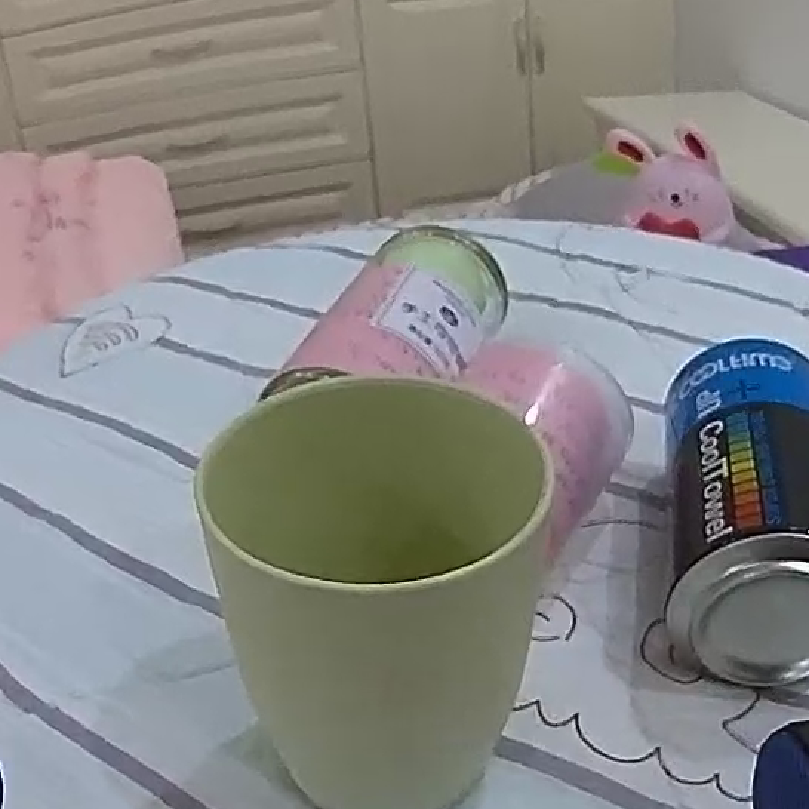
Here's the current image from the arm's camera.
> How wide is the light green cup where the fingers would close on it (mm)?
71 mm
> Need to know how long the light green cup is before moving on. [mm]
116 mm
> Give an estimate of the distance between the light green cup at column 371, row 517 and the blue can at column 774, row 586. [mm]
115 mm
